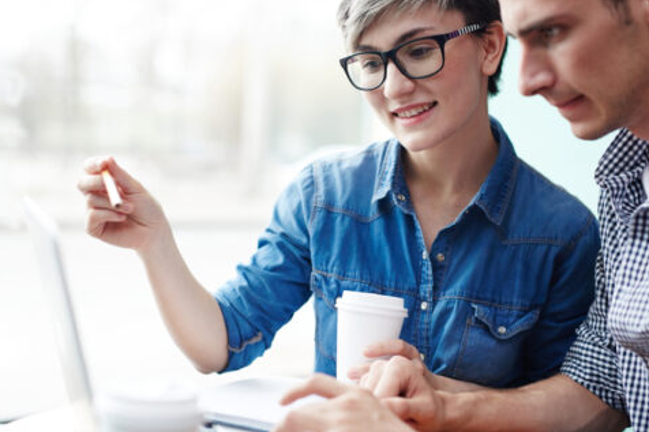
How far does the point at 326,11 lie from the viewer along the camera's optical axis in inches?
140

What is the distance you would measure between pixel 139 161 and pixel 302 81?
83 cm

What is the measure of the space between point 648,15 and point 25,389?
2.36m

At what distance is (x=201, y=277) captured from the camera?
136 inches

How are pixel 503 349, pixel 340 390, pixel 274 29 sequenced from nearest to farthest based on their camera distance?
pixel 340 390 < pixel 503 349 < pixel 274 29

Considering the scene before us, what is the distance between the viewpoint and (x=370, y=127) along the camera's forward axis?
3.52 metres

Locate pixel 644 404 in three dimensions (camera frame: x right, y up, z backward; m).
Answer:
(0.52, -0.31, -1.26)

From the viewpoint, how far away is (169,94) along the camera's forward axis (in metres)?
3.26

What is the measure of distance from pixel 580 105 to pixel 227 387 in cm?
71

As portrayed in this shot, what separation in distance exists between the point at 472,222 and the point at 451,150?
0.17 metres

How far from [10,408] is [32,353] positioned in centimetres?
22

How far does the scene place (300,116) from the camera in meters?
3.61

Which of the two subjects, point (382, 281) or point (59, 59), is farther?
point (59, 59)

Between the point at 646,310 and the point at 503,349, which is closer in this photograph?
the point at 646,310

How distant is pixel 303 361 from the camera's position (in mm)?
3432

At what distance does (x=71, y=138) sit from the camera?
9.81 feet

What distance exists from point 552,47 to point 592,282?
0.58 metres

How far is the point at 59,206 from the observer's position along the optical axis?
9.78ft

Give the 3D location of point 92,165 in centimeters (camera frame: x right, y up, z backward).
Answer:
(-38, 8, -133)

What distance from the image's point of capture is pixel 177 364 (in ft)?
10.4

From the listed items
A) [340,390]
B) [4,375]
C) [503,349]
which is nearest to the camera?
[340,390]

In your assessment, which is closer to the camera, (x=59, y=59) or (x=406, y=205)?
(x=406, y=205)

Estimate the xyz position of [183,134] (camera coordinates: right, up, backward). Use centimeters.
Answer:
(-59, 34, -333)
